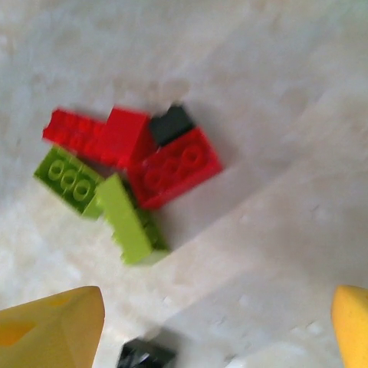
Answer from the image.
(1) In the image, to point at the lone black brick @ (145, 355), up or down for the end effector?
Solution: down
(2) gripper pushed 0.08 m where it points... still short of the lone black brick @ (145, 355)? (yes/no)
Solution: No.
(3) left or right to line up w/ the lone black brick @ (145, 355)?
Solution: left
